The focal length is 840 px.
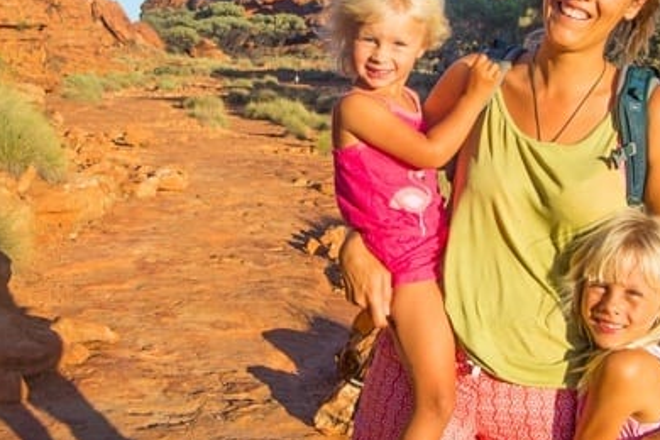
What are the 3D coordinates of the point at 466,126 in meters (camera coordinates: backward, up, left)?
(-1.81, 0.21, -0.30)

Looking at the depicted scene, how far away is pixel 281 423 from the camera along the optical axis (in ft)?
14.8

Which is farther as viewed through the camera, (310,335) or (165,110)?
(165,110)

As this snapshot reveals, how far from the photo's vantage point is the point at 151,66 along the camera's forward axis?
3497 cm

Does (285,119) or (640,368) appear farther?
(285,119)

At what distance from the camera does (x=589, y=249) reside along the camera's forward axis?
1.65m

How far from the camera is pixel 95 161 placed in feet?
34.7

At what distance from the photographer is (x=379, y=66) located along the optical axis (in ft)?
6.68

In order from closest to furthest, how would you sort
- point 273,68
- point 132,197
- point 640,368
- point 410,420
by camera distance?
point 640,368 → point 410,420 → point 132,197 → point 273,68

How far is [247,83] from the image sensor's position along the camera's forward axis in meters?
29.5

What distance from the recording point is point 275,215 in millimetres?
9244

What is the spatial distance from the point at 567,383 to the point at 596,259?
0.29m

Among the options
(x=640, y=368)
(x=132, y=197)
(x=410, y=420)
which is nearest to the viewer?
(x=640, y=368)

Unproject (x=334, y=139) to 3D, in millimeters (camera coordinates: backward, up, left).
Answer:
(-2050, 198, -11)

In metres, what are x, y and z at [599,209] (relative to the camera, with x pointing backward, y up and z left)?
(-1.67, 0.02, -0.54)

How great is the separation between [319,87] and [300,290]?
890 inches

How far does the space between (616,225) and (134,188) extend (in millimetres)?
8457

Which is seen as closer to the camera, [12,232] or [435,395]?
[435,395]

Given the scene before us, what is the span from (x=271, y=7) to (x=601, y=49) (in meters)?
70.8

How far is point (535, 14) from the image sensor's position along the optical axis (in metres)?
25.8

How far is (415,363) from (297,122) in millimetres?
15806

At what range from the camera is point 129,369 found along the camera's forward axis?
5101 mm

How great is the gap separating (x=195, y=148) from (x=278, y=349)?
8.84 m
